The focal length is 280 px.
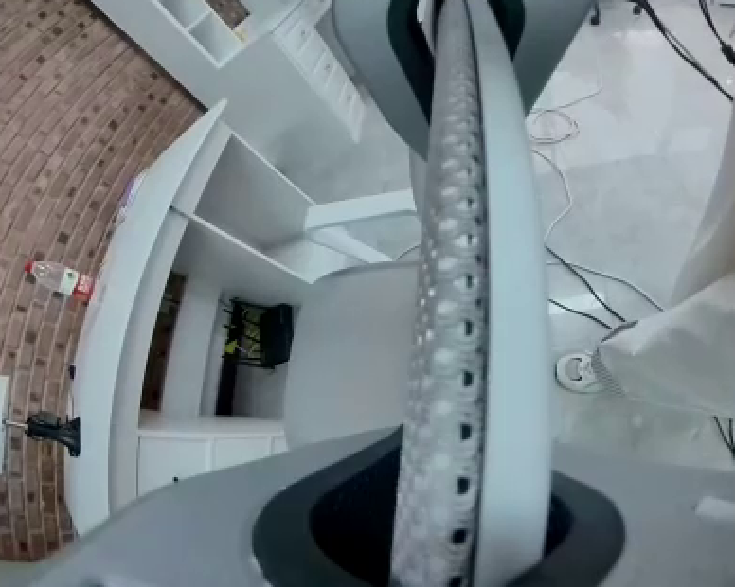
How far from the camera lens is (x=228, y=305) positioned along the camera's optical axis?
138.3 centimetres

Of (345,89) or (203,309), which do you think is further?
(345,89)

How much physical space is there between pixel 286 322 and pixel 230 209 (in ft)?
1.774

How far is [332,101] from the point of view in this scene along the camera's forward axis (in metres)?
1.362

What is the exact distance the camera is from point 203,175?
720 millimetres

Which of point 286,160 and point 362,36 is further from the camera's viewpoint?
point 286,160

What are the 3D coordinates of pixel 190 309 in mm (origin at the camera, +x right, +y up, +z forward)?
(-680, -63, 1056)

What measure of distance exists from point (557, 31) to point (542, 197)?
0.986 metres

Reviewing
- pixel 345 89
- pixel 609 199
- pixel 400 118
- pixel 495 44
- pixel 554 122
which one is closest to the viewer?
pixel 495 44

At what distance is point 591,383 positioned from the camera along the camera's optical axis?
0.585 m

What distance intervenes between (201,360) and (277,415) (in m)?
0.378

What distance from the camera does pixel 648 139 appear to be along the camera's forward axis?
0.673 metres

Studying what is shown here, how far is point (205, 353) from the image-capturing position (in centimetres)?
108.4

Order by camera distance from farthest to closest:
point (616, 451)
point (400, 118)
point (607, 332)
1. point (607, 332)
2. point (616, 451)
3. point (400, 118)

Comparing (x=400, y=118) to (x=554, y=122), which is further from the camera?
(x=554, y=122)

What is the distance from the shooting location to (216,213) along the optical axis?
3.879ft

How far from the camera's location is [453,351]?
0.059 meters

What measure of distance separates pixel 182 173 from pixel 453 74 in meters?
0.750

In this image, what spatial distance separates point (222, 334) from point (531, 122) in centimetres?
172.1

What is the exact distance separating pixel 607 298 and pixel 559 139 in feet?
2.256

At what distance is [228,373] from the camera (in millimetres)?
1368

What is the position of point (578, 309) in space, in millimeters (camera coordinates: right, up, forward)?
(608, -52, 688)

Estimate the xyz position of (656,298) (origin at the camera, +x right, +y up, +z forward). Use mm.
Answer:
(815, -21, 563)
